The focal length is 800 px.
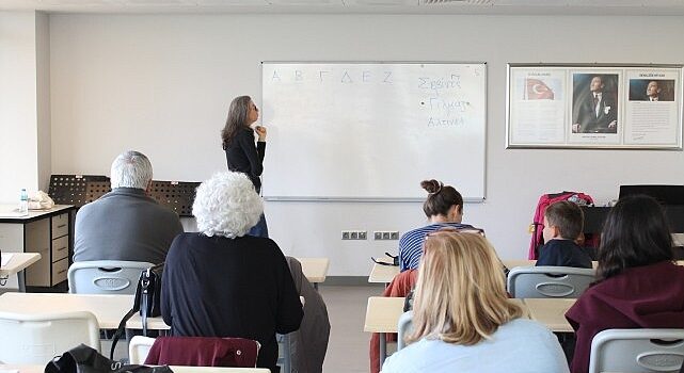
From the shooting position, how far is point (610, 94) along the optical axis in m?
6.89

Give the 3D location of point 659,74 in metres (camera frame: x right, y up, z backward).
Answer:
(2.71, 0.96, -6.87)

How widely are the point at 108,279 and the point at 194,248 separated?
103 cm

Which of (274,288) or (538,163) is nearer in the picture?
(274,288)

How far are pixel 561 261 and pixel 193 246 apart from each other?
180cm

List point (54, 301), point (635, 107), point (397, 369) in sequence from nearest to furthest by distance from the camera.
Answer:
point (397, 369) → point (54, 301) → point (635, 107)

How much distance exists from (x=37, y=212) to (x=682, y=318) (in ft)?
17.3

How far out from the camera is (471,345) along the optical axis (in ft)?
6.00

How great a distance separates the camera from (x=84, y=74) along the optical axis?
7.18 m

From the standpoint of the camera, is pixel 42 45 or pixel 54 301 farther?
pixel 42 45

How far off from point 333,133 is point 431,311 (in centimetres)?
521

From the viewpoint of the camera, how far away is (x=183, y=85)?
23.3 feet

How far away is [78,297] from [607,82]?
5.04 meters

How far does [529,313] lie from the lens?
10.3 feet

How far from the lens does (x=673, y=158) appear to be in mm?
6938

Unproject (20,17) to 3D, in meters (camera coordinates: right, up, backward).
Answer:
(-2.77, 1.46, -6.93)

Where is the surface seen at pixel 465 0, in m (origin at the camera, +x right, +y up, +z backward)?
(0.94, 1.42, -6.13)

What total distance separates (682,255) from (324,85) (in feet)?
10.6

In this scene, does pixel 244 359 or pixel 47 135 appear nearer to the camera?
pixel 244 359

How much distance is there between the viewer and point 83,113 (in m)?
7.21

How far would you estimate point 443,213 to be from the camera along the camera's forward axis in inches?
158

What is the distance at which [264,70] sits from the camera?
7.02 m

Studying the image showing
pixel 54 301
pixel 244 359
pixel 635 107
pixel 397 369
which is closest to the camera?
pixel 397 369
